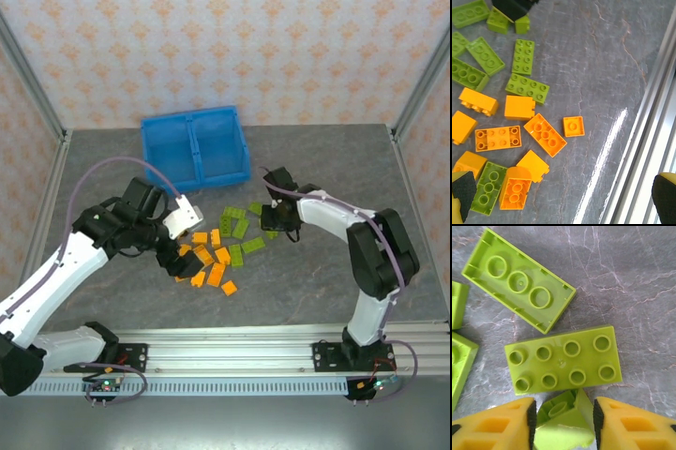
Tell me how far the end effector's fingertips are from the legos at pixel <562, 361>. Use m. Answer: The legos at pixel <562, 361> is 0.02 meters away.
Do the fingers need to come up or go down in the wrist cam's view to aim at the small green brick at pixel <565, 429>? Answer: It's down.
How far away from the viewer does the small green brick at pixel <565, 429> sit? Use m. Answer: That's 0.10 meters.
